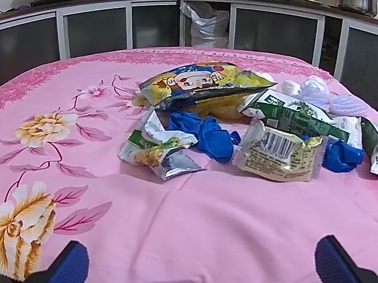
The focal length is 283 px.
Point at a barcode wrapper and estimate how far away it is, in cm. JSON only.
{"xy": [278, 156], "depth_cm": 24.5}
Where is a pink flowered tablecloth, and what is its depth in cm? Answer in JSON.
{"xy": [91, 200], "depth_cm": 22.2}
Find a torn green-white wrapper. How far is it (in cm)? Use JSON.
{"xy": [156, 149], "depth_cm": 24.3}
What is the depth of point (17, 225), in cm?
19.7
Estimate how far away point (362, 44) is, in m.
1.16
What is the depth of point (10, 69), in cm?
114.5
